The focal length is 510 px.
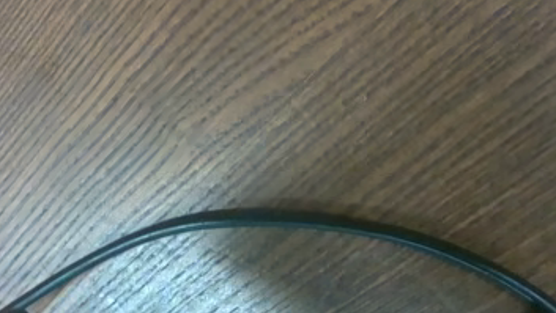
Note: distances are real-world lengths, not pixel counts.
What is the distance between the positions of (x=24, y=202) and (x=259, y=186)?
73mm

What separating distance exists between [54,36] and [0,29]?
0.020 meters

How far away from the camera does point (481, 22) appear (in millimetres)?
96

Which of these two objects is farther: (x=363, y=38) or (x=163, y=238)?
(x=163, y=238)

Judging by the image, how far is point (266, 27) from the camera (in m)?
0.113

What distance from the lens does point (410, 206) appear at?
104 mm

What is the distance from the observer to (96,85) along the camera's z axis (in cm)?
13.2

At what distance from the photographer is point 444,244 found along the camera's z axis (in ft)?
0.335

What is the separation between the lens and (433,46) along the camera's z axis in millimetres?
100

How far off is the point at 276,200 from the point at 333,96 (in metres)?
0.027

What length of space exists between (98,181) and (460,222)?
3.54 inches

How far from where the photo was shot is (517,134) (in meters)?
0.095

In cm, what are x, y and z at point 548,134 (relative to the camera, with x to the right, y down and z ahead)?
(5.0, -0.4, 9.3)

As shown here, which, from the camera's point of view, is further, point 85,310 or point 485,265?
point 85,310

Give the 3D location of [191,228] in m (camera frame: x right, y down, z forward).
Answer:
(-0.021, 0.018, 0.125)

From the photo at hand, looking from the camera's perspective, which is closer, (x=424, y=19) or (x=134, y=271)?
(x=424, y=19)

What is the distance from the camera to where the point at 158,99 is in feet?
0.411

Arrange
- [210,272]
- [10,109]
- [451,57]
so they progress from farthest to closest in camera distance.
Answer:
[10,109] → [210,272] → [451,57]

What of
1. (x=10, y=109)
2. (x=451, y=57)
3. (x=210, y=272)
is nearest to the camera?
(x=451, y=57)

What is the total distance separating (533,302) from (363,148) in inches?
1.74

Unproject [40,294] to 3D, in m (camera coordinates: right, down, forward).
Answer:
(-0.068, 0.039, 0.146)

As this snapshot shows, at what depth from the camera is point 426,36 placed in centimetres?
10.0
